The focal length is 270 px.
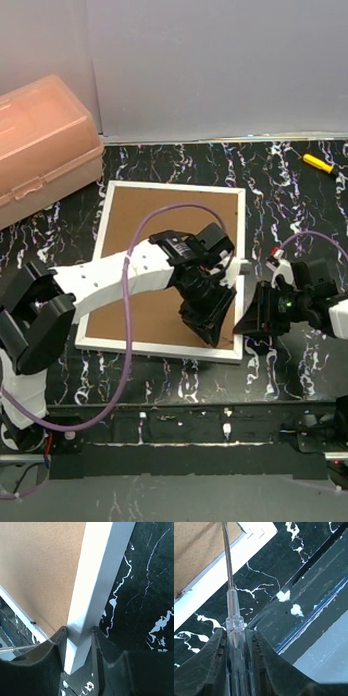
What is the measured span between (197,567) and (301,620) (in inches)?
6.96

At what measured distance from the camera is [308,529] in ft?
0.77

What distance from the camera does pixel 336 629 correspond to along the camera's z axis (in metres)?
0.38

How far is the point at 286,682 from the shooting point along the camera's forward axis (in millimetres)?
76

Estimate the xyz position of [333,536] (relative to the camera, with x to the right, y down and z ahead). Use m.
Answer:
(0.070, -0.070, 0.259)

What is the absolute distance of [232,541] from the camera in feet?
0.58

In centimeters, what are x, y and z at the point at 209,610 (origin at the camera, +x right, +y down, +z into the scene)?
(-4.5, 0.1, 22.8)

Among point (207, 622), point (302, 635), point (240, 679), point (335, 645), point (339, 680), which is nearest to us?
point (240, 679)

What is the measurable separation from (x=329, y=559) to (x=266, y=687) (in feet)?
0.76

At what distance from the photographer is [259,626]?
28.7 cm

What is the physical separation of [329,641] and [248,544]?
10.10 inches

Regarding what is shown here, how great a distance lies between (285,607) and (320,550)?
0.07 metres

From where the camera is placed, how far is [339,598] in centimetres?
33.5

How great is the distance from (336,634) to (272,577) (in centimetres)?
19.0

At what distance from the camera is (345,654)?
0.46m

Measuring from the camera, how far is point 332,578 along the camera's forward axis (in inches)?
11.91

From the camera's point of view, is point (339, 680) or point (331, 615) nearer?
point (331, 615)

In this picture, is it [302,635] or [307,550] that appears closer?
[307,550]

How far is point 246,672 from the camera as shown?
0.393 feet

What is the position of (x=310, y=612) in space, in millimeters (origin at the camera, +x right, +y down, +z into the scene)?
(58, 3, 320)

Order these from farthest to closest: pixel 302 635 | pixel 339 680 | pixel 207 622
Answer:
pixel 339 680, pixel 302 635, pixel 207 622

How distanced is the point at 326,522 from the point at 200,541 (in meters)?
0.13

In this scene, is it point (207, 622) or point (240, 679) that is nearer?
point (240, 679)
